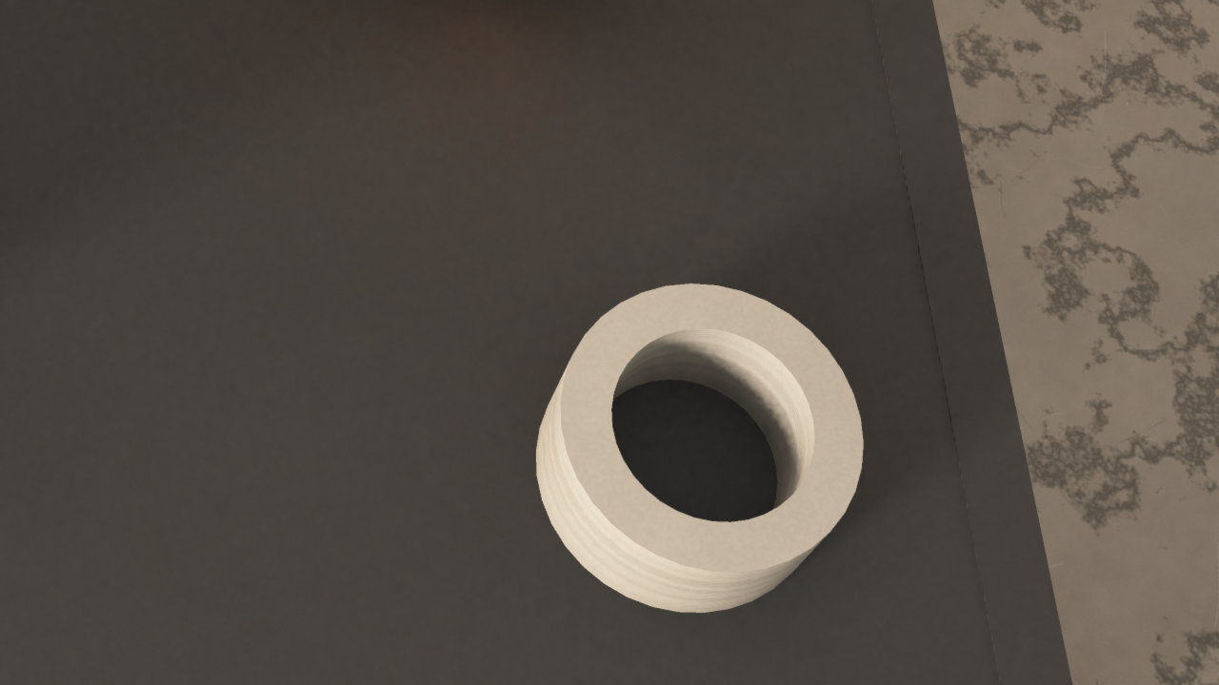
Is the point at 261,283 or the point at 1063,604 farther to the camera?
the point at 1063,604

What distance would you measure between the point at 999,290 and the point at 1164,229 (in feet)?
0.311

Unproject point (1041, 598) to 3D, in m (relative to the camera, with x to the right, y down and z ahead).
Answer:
(0.070, 0.042, 0.311)

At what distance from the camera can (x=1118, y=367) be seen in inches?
32.99

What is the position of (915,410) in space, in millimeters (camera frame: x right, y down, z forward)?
(51, 11, 322)

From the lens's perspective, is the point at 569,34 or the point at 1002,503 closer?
the point at 1002,503

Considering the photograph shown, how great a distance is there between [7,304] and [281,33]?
0.068 meters

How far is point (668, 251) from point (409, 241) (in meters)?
0.044

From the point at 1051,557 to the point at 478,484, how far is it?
1.757 ft

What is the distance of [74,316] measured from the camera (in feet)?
0.967

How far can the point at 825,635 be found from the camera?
11.80 inches

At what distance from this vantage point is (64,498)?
0.925ft

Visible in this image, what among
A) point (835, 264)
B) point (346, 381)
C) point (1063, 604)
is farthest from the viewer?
point (1063, 604)

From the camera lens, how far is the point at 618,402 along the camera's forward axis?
309 mm

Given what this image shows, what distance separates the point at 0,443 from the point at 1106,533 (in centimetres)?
60.0

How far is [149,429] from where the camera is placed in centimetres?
28.9

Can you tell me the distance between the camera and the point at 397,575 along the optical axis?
0.288 metres

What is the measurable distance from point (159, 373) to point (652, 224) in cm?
8.7

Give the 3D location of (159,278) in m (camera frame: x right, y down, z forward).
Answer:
(-0.071, -0.010, 0.301)

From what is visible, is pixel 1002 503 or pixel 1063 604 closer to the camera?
pixel 1002 503

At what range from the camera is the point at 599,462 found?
0.283 m

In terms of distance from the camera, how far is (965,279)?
13.19 inches

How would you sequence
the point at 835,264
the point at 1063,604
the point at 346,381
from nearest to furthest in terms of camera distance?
the point at 346,381 < the point at 835,264 < the point at 1063,604
